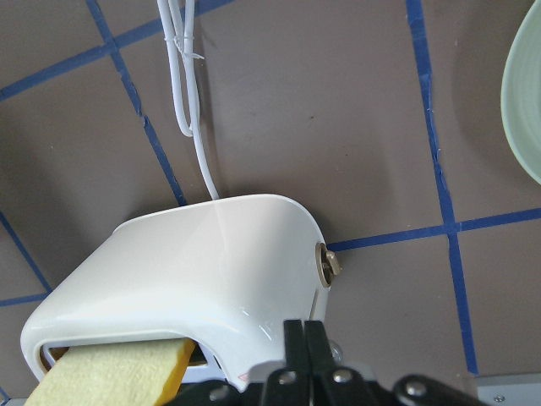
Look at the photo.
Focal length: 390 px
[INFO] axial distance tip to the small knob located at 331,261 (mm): 183
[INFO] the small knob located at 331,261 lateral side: right
